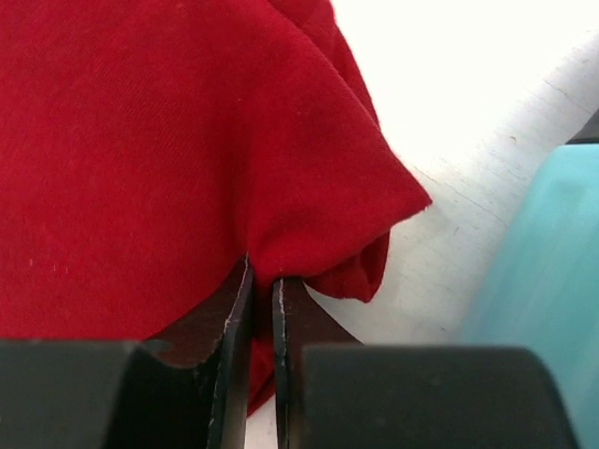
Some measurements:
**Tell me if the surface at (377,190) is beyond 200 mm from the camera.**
Nope.

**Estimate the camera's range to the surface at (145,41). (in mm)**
130 mm.

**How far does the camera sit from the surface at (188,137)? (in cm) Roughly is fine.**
13 cm.

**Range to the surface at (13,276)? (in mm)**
145 mm.

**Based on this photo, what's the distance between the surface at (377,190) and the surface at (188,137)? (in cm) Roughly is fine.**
6 cm.

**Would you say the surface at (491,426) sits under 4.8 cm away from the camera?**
Yep.

